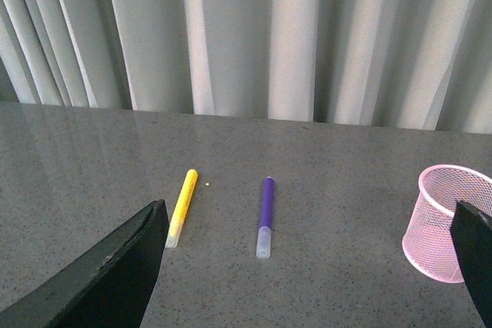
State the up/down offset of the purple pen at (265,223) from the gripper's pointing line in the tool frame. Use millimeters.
down by 234 mm
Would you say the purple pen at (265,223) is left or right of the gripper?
left
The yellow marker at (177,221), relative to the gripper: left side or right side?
left
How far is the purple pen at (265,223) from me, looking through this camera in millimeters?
about 432 mm
